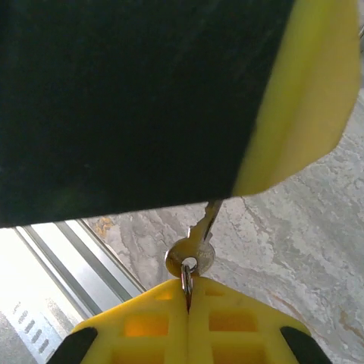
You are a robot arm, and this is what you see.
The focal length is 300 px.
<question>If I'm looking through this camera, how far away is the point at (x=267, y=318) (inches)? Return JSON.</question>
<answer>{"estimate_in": 2.6}</answer>
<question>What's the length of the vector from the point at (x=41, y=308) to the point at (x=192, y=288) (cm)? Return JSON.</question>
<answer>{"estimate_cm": 23.9}</answer>
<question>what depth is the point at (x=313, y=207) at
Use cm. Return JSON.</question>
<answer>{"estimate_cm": 16.9}</answer>
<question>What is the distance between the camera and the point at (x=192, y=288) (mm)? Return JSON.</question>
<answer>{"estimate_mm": 83}</answer>
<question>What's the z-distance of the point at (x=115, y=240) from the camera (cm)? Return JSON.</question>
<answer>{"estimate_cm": 22.6}</answer>
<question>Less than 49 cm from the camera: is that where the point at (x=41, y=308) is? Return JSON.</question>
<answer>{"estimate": true}</answer>
